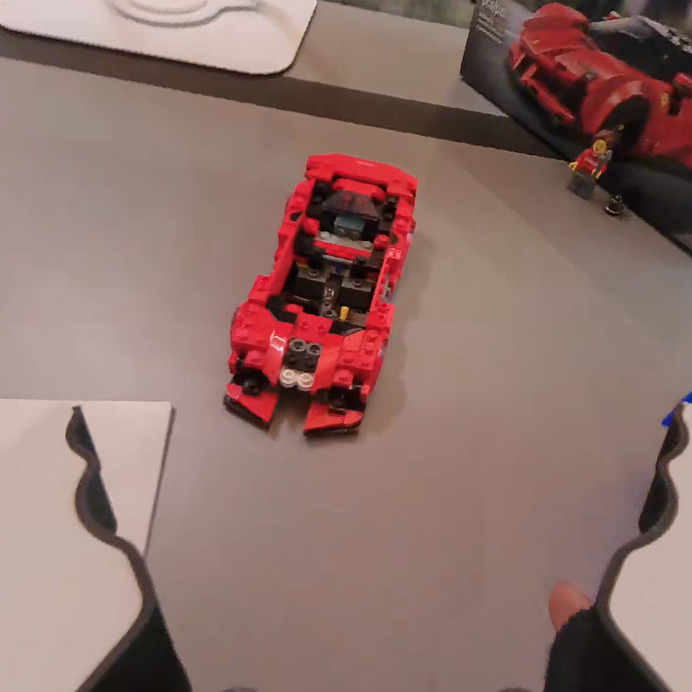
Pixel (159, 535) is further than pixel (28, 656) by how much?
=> 0.146 m
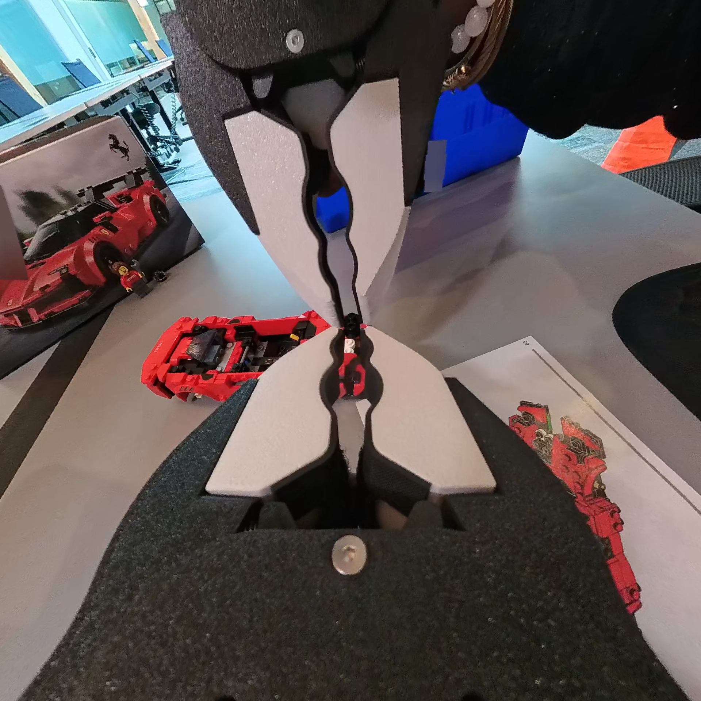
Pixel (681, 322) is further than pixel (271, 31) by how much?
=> 0.068 m
